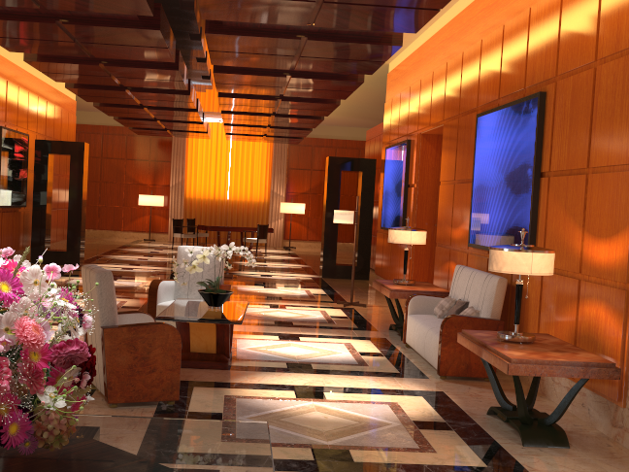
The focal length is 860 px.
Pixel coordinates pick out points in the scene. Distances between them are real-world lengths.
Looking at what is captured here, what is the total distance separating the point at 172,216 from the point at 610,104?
925 inches

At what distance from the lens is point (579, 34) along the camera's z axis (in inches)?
271

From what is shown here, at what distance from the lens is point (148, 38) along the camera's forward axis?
32.0ft

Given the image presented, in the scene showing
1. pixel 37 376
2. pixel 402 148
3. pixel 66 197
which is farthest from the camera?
pixel 66 197

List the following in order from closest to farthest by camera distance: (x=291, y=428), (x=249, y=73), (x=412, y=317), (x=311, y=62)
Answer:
(x=291, y=428) → (x=412, y=317) → (x=311, y=62) → (x=249, y=73)

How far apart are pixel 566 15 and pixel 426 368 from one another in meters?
3.40

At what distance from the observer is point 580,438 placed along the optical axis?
19.5 feet

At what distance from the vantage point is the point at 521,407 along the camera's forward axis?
18.8 ft

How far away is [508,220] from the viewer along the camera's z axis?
823 centimetres

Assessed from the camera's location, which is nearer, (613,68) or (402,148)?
(613,68)

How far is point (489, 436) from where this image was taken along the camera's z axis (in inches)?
230

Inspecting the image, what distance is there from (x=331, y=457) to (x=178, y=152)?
24.3 meters

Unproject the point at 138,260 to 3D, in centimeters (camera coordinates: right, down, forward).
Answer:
(-402, 57, 1950)

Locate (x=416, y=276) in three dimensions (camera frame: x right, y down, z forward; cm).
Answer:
(153, 61, 1295)

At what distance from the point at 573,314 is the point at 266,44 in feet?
16.0

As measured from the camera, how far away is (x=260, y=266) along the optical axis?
65.1ft

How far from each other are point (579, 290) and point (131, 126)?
1769cm

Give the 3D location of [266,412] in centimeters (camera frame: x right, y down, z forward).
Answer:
(-34, 126, 613)

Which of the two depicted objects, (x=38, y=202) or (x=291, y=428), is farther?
(x=38, y=202)

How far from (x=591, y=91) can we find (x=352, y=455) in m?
3.34

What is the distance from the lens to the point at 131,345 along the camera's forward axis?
5.95 metres

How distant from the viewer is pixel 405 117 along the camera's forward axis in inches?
550

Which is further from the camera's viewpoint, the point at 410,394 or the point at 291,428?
the point at 410,394
